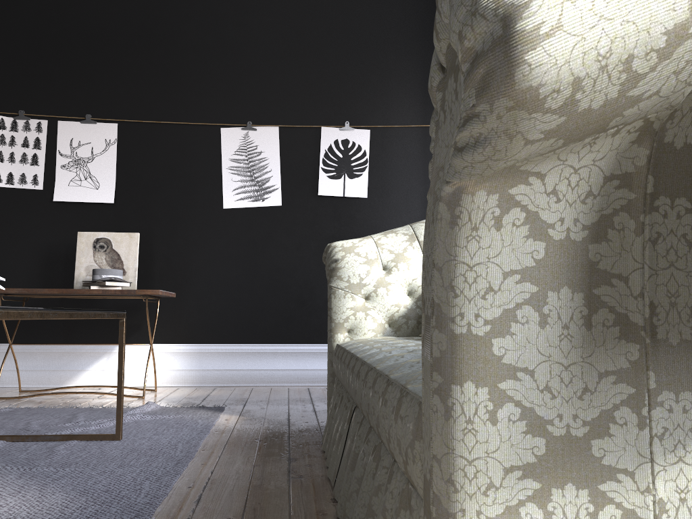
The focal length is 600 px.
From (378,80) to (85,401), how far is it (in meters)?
3.31

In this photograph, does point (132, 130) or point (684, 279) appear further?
point (132, 130)

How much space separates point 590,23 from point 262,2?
4.92 metres

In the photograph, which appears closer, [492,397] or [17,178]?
[492,397]

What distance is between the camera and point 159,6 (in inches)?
192

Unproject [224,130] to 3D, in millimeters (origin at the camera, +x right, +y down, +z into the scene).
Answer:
(-985, -1141, 4837)

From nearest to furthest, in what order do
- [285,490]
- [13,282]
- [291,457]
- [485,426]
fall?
[485,426] < [285,490] < [291,457] < [13,282]

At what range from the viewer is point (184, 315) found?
4.70 meters

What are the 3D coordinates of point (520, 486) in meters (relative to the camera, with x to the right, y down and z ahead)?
(0.21, 0.26, 0.72)

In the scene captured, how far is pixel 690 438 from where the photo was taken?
2.42 ft

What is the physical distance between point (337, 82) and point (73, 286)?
2663mm

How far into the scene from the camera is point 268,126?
16.0 feet

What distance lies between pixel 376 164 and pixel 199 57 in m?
1.68

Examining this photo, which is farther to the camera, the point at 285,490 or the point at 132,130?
the point at 132,130

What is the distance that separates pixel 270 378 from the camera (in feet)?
15.4

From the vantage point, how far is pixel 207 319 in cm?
472

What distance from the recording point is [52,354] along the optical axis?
4.56 metres

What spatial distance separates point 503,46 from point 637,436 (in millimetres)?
492

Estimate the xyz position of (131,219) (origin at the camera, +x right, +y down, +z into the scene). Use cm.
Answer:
(-169, -41, 471)

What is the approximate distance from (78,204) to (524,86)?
4712mm

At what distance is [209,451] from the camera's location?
240 centimetres

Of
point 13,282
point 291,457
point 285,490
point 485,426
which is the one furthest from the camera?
point 13,282

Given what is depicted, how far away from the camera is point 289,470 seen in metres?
2.16
